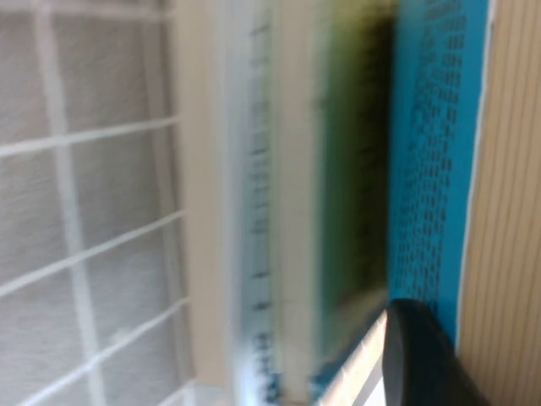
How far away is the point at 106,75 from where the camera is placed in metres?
0.181

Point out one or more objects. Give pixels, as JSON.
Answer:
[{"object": "cyan cover", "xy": [435, 127]}]

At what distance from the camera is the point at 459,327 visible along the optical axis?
130mm

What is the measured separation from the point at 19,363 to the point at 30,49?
97 mm

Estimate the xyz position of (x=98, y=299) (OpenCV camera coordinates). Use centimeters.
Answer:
(-6.1, 3.2, 18.7)

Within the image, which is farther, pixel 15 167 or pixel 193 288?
pixel 193 288

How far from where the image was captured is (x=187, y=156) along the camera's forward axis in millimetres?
217

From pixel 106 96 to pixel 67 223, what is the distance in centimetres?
4.7

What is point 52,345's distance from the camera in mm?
172

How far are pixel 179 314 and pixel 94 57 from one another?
0.114 meters

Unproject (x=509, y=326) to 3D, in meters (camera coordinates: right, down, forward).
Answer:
(0.055, 0.027, 0.118)

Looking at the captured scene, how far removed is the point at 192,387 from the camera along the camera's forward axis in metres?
0.240

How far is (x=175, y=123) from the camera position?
0.708 feet

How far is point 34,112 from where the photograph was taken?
0.518 ft

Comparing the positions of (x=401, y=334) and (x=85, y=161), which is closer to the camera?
(x=401, y=334)

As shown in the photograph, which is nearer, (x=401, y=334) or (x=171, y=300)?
(x=401, y=334)

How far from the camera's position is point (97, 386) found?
19.0 cm

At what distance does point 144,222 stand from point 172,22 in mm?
81
